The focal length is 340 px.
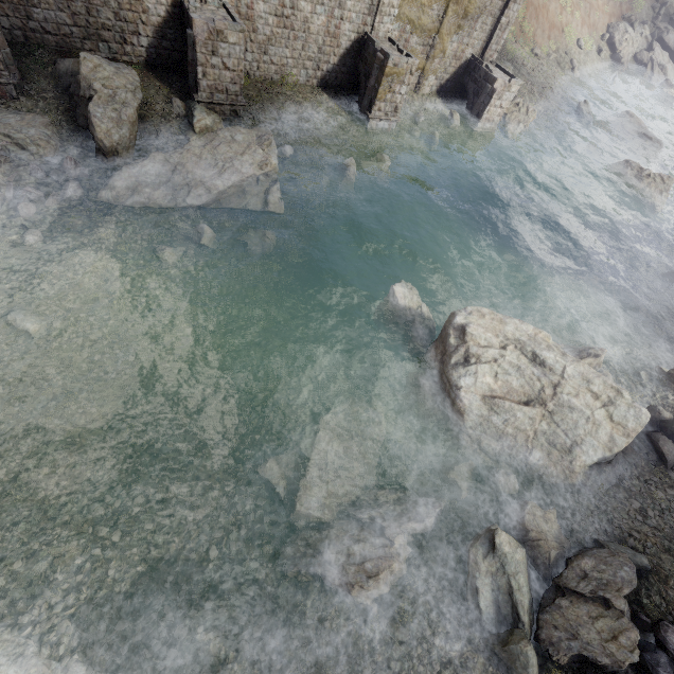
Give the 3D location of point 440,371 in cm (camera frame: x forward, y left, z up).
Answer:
(1154, -351, -117)

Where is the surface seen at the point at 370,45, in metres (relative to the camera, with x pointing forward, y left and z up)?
(19.17, -1.89, 16.54)

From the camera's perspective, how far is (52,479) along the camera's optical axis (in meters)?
8.76

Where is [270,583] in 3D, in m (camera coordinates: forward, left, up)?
(8.50, 1.66, -6.16)

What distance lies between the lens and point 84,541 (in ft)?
26.9

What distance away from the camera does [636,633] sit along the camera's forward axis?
749cm

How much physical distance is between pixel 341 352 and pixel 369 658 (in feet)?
28.5

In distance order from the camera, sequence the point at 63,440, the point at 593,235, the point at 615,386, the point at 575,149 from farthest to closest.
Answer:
the point at 575,149 → the point at 593,235 → the point at 615,386 → the point at 63,440

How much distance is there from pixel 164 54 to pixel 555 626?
85.0 feet

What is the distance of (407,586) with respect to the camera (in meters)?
8.63

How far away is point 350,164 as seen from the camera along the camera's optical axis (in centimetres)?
1797

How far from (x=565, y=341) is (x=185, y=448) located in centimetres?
1627

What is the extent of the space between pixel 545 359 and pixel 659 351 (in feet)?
30.8

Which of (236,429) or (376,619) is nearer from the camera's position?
(376,619)

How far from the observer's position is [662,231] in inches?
925

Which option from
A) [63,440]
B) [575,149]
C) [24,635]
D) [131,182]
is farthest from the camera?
[575,149]

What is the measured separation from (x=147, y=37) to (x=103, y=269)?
11997 mm

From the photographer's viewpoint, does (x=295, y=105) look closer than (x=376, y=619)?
No

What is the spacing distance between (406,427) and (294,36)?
20.9 metres

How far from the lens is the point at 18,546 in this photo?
786 cm

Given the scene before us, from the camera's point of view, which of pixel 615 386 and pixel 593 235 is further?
pixel 593 235

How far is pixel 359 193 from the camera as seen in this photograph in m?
18.3

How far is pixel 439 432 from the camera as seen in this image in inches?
473
